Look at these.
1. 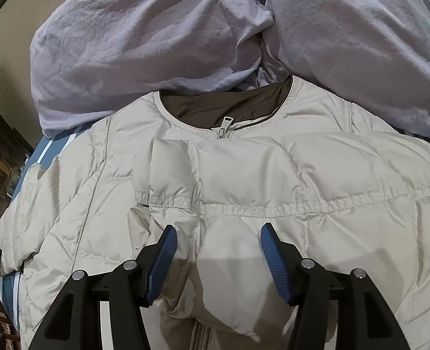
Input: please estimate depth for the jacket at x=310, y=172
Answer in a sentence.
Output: The range from the camera to the jacket at x=310, y=172 is 13.3 centimetres.
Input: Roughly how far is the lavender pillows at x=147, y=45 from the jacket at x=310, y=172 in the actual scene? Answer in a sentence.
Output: The lavender pillows at x=147, y=45 and the jacket at x=310, y=172 are 27.1 centimetres apart.
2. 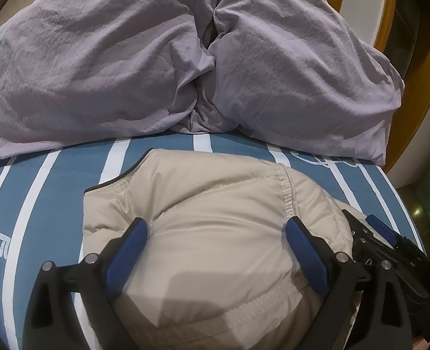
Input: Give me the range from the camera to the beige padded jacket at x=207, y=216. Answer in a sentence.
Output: The distance from the camera to the beige padded jacket at x=207, y=216 is 10.8 centimetres.
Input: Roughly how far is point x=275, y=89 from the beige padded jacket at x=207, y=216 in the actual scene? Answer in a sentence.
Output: The vector from point x=275, y=89 to the beige padded jacket at x=207, y=216 has a length of 22.3 centimetres.
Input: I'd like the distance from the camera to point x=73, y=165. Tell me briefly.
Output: The photo places point x=73, y=165 at a depth of 21.3 centimetres.
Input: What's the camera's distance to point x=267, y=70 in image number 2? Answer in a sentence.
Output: The distance between the lens and point x=267, y=70 in image number 2 is 22.4 centimetres.
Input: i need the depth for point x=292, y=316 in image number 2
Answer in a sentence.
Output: In camera coordinates, point x=292, y=316 in image number 2 has a depth of 7.4 centimetres.
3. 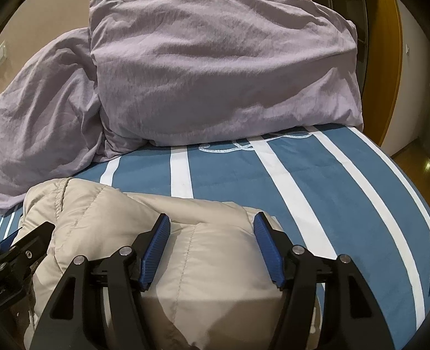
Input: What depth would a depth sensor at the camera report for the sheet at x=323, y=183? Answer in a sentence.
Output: The distance between the camera and the sheet at x=323, y=183 comes out to 19.6 centimetres.
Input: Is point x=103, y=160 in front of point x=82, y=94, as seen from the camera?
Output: No
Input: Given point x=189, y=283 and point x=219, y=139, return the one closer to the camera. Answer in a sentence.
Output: Weighing point x=189, y=283 against point x=219, y=139 for camera distance, the nearer is point x=189, y=283.
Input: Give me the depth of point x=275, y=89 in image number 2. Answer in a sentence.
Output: Along the camera's viewing axis, point x=275, y=89 in image number 2 is 23.9 centimetres out.
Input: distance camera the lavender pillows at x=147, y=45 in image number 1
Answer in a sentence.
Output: The camera sees the lavender pillows at x=147, y=45 in image number 1 at a depth of 21.3 centimetres.
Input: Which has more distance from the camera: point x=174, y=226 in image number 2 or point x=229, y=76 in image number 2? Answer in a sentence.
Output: Checking point x=229, y=76 in image number 2 against point x=174, y=226 in image number 2, the farther from the camera turns out to be point x=229, y=76 in image number 2.
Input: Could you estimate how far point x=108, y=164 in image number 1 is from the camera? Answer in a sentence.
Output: The distance between the lens and point x=108, y=164 in image number 1 is 24.0 centimetres.
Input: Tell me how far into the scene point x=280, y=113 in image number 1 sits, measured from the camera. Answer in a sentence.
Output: The photo places point x=280, y=113 in image number 1 at a depth of 20.9 centimetres.
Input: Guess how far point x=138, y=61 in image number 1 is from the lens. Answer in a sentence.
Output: From the lens, point x=138, y=61 in image number 1 is about 22.7 centimetres away.
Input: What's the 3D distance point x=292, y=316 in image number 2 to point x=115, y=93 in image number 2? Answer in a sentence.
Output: Measured in 3D, the distance from point x=292, y=316 in image number 2 to point x=115, y=93 in image number 2 is 30.1 centimetres.
